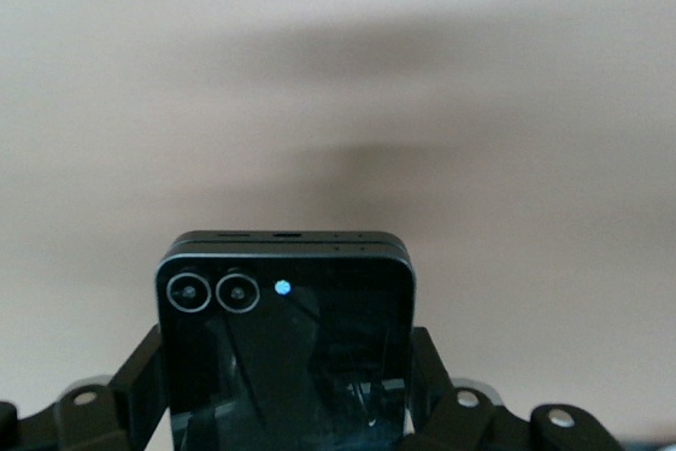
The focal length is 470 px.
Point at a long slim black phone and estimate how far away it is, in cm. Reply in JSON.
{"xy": [287, 324], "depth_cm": 12.7}
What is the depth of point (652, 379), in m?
0.311
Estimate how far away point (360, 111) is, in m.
0.264
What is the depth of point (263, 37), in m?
0.255
